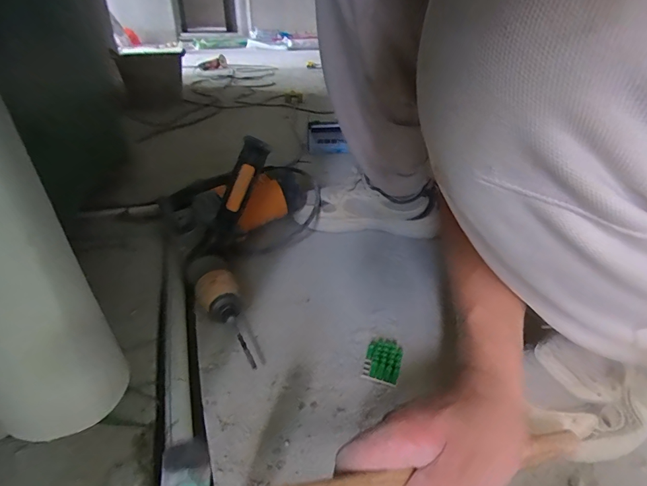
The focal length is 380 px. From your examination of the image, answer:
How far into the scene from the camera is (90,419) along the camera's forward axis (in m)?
0.288

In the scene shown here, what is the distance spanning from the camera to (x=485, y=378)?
0.266 metres

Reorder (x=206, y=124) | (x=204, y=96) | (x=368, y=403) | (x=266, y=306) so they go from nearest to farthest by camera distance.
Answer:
(x=368, y=403), (x=266, y=306), (x=206, y=124), (x=204, y=96)

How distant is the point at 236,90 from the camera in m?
2.178

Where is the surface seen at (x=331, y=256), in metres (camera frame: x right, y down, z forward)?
(0.014, 0.023, 0.650)

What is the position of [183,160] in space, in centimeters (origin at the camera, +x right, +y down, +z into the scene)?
(-48.0, -28.1, 130.8)

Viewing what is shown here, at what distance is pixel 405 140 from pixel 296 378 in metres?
0.370

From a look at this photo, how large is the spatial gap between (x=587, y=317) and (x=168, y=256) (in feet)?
1.781

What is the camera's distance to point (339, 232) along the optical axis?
720 millimetres

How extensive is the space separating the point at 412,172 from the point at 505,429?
0.439 metres

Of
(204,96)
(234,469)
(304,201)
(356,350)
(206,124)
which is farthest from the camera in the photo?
(204,96)

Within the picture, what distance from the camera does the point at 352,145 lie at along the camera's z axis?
550 millimetres

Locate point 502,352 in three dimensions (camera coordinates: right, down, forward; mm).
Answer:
(130, 80, 278)

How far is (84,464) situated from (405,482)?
302 millimetres

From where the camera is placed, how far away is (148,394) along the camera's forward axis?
16.46 inches

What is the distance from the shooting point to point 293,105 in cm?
175.6

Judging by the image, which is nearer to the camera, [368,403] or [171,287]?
[368,403]

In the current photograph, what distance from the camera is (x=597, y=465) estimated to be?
0.353 meters

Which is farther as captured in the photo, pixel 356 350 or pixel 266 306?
pixel 266 306

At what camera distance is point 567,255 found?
0.530ft

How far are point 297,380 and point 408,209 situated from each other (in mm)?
367

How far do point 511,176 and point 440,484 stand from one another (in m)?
0.194

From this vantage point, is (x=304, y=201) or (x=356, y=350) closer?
(x=356, y=350)
